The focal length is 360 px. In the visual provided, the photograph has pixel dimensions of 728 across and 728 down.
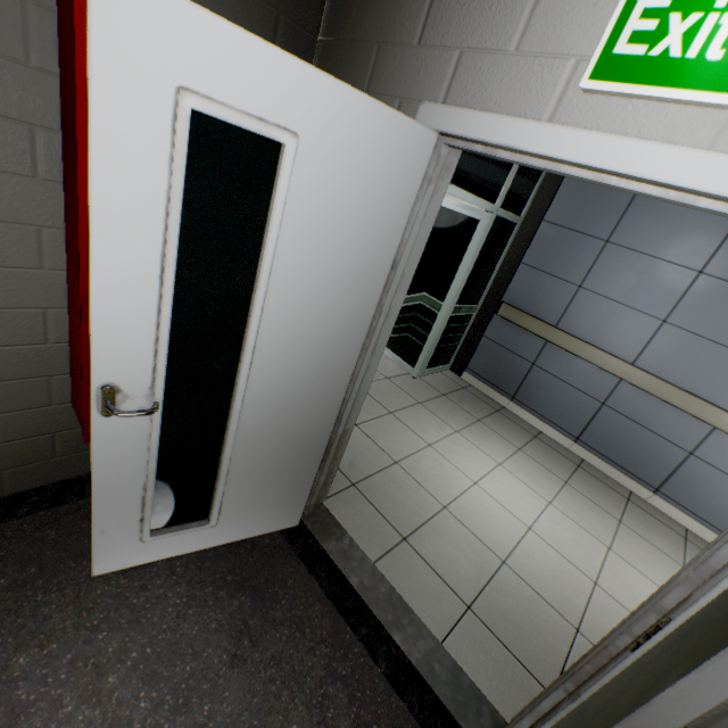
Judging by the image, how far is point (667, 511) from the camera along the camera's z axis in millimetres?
3602

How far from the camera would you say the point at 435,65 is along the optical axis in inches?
51.0

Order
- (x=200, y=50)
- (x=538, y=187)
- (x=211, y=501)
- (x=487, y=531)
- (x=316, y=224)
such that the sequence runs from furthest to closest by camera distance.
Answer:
(x=538, y=187), (x=487, y=531), (x=211, y=501), (x=316, y=224), (x=200, y=50)

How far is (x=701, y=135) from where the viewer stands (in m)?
0.87

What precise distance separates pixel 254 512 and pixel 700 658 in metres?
1.72

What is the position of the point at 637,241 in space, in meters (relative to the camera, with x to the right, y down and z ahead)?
(2.65, -1.18, 3.53)

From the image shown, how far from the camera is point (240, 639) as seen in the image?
158 centimetres

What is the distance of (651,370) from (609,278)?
1000 mm

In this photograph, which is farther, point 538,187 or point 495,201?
point 538,187

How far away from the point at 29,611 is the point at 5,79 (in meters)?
1.90

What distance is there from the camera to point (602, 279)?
148 inches

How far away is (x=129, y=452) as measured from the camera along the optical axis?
136cm

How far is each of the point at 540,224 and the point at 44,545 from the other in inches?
190

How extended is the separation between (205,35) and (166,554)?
200cm

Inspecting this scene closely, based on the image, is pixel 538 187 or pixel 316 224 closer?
pixel 316 224

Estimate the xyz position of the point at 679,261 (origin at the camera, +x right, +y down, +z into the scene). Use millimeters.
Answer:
(2895, -944, 3338)

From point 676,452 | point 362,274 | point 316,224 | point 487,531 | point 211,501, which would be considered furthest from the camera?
point 676,452

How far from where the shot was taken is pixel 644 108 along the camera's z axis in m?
0.93

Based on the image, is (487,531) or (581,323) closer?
(487,531)

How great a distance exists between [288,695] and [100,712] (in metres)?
0.66

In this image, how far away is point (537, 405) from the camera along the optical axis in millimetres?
4336

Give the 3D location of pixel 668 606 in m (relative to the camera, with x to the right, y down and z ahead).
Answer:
(0.88, 0.70, 1.05)

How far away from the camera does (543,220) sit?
13.3ft
